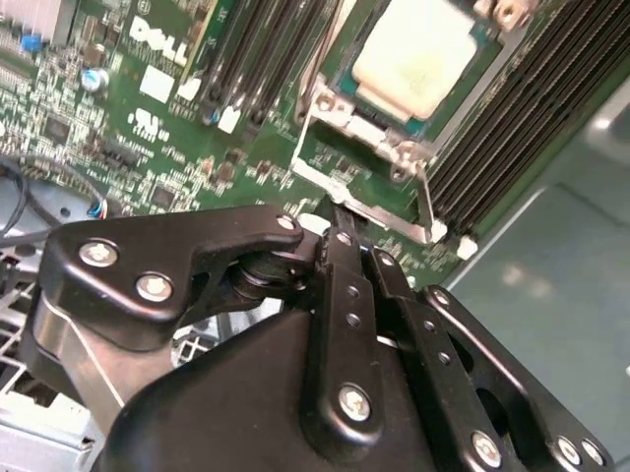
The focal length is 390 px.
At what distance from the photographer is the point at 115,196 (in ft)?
0.694

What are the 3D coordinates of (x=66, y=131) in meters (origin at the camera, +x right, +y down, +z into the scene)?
(-0.124, -0.052, 0.194)

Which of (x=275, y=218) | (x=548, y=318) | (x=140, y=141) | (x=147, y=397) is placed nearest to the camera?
(x=147, y=397)

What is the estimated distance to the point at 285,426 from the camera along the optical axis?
60 millimetres

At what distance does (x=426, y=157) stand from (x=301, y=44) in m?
0.082

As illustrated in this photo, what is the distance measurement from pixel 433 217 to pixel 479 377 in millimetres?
115

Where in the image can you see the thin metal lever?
[380, 211]

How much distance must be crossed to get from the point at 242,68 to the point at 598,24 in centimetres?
15.9

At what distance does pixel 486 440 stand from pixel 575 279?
5.69 inches

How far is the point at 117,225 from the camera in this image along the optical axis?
78mm

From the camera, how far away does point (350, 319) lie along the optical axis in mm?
84

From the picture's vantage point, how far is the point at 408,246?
225mm

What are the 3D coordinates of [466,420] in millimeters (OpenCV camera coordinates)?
(27, 34, 69)

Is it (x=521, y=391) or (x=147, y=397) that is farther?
(x=521, y=391)

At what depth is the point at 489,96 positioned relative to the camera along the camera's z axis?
18.5 centimetres

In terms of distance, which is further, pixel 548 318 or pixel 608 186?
pixel 548 318

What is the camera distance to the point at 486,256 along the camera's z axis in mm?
216

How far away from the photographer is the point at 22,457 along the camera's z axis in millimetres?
187
